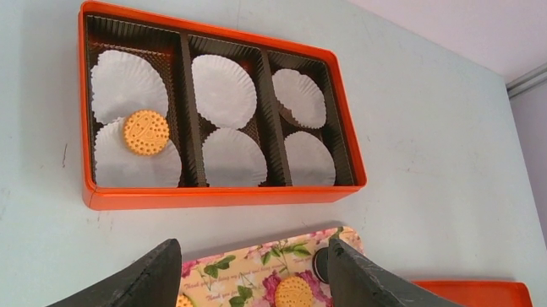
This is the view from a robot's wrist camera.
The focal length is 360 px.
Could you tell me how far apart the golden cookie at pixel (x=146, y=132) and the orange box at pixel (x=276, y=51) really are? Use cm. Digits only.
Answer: 20.9
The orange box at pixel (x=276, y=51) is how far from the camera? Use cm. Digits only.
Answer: 46.9
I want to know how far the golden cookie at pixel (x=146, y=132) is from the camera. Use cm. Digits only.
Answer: 37.7
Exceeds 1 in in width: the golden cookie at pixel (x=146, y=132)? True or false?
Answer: True
